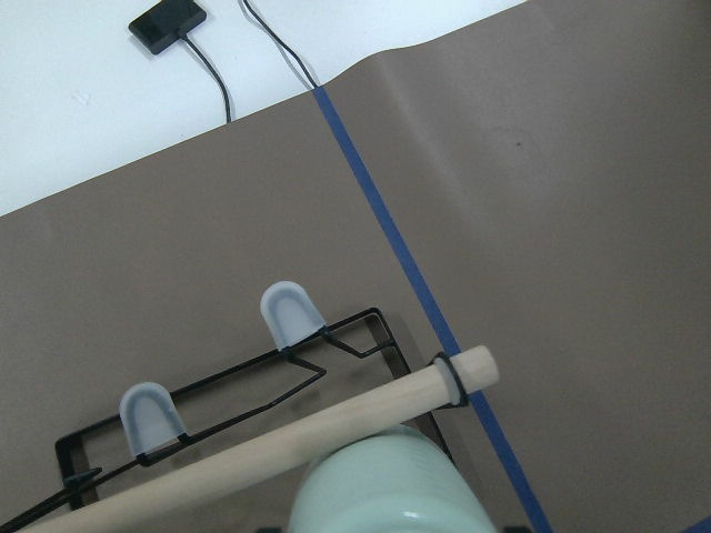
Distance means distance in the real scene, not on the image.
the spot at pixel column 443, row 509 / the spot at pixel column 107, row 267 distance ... 33.6 cm
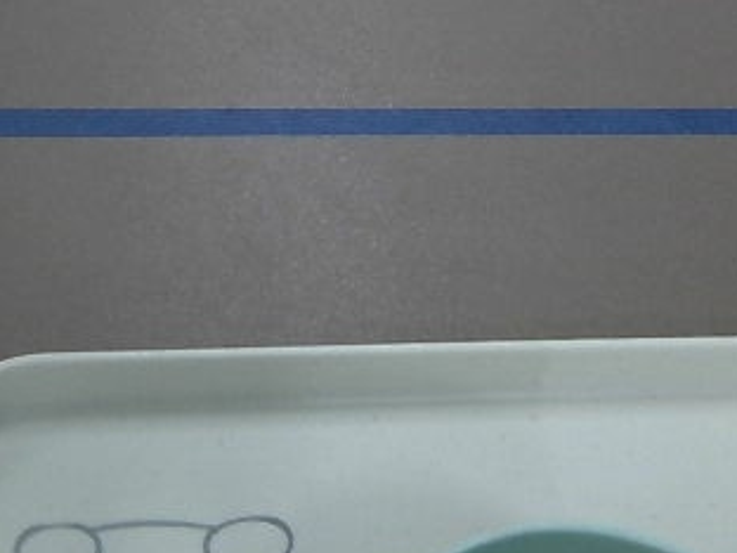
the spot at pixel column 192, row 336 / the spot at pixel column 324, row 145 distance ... 7.1 cm
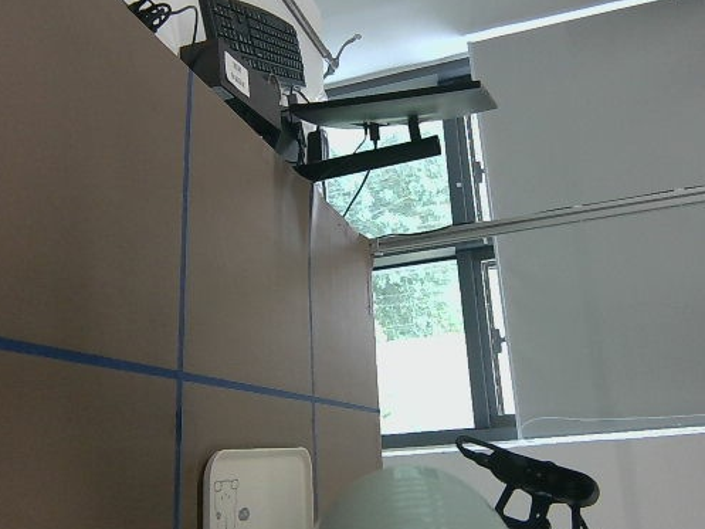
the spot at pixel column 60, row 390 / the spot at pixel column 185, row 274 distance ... 23.8 cm
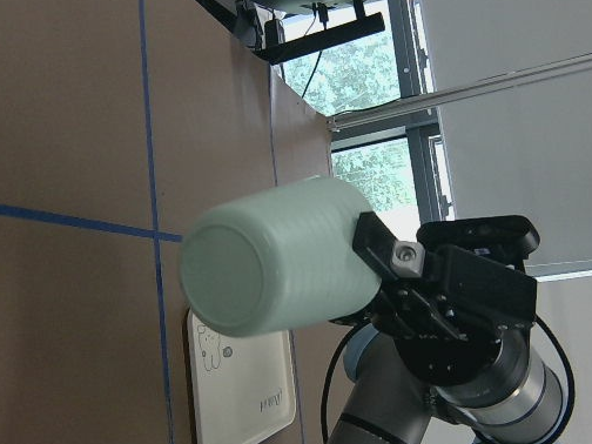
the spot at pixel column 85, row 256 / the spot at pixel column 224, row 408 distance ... 31.7 cm
